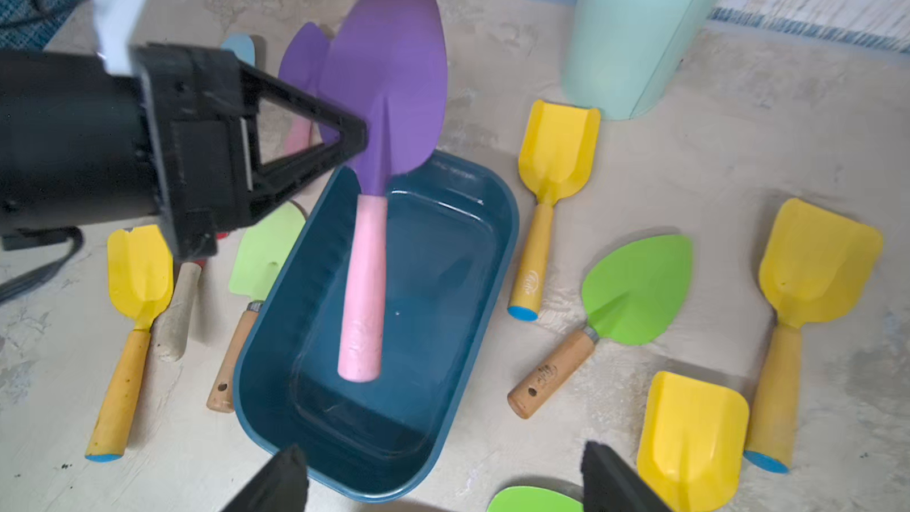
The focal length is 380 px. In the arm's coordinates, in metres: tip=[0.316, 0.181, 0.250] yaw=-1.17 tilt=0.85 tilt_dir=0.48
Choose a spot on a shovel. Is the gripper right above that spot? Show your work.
Shovel: pixel (389, 80)
Where the gripper would land: (466, 435)
Offset right in the picture ≈ -0.036 m
Offset up in the picture ≈ 0.178 m
Picture right, in the arm's axes = (cos(yaw), sin(yaw)) = (cos(-1.17), sin(-1.17)) = (0.390, -0.921)
Picture up, in the arm's axes = (-sin(yaw), cos(yaw)) = (0.921, 0.390)
Move = offset right × picture right + offset up × picture up = -0.036 × (0.390, -0.921) + 0.178 × (0.921, 0.390) = (0.150, 0.103) m
Goal = tip + move = (0.316, 0.181) + (0.150, 0.103) = (0.466, 0.284) m
Length of the move = √(0.150² + 0.103²) = 0.182 m
Lined up (within 0.02 m)? 0.182 ≥ 0.02, so no
